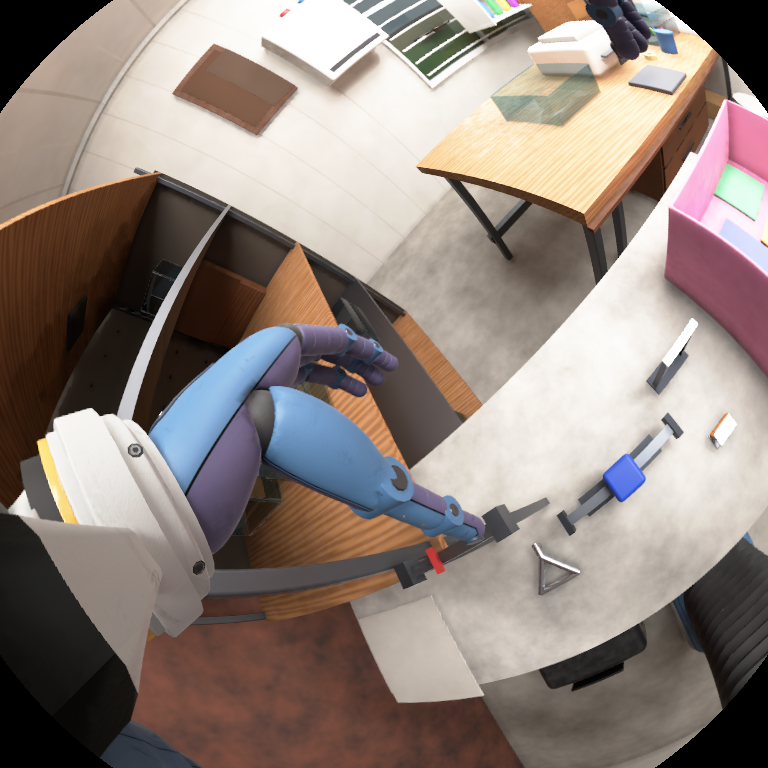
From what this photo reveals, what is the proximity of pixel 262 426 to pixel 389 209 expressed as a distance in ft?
8.568

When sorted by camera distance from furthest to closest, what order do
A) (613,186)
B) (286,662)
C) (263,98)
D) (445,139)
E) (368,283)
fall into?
(368,283)
(263,98)
(445,139)
(286,662)
(613,186)

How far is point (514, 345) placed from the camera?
4.758ft

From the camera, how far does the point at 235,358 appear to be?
90mm

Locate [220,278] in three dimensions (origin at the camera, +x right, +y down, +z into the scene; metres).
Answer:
(-0.892, -0.575, 1.295)

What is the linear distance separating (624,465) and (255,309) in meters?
1.746

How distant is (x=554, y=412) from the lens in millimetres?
520

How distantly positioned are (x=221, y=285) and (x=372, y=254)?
4.993ft

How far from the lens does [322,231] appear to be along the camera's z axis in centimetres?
211.6

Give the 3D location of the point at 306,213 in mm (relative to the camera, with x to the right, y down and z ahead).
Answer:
(-628, -1382, 1952)

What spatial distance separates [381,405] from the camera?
123.2 cm

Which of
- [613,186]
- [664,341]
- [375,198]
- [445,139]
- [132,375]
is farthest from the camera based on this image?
[375,198]

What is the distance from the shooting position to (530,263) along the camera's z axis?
1.479 m

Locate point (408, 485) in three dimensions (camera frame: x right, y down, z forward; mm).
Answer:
(10, 41, 109)

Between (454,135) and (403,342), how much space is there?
1059 millimetres

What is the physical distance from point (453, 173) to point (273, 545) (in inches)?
58.14

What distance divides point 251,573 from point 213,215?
1.580 metres

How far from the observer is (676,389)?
1.101 feet

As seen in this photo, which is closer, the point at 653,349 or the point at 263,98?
the point at 653,349

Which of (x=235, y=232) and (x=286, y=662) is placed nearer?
(x=286, y=662)

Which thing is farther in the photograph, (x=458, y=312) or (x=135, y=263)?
(x=458, y=312)

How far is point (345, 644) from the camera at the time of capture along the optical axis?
0.844 meters

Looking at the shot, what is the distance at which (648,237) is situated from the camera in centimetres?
40.2
